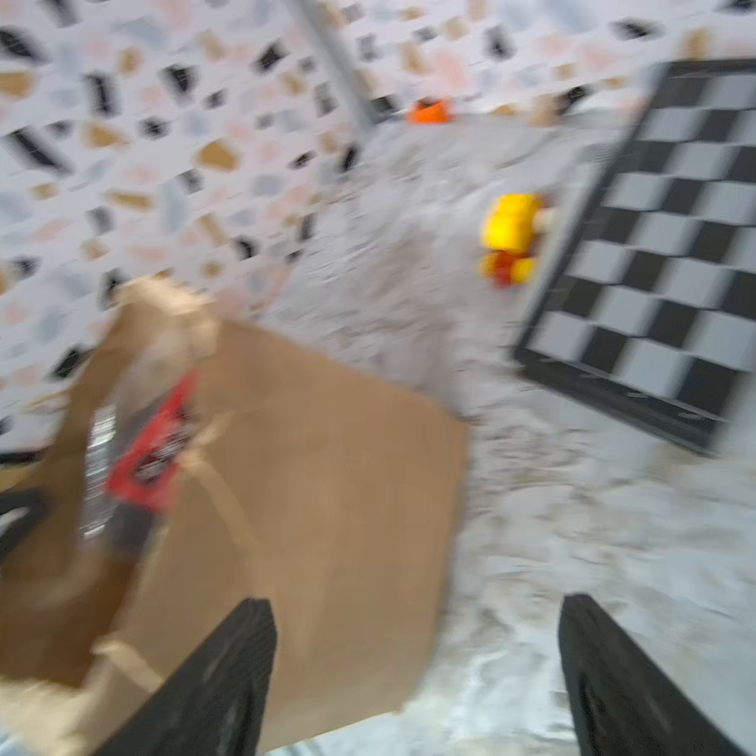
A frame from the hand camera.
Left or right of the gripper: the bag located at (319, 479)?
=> left
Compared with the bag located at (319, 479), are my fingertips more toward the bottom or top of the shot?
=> bottom
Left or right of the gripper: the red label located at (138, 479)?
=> left
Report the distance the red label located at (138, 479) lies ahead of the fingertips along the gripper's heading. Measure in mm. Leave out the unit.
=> 169
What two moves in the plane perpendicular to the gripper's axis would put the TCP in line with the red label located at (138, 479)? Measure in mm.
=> left 196 / down 103
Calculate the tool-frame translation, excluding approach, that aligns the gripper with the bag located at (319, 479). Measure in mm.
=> left 64 / down 87
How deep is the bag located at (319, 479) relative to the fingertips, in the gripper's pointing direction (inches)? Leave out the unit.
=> 5.9
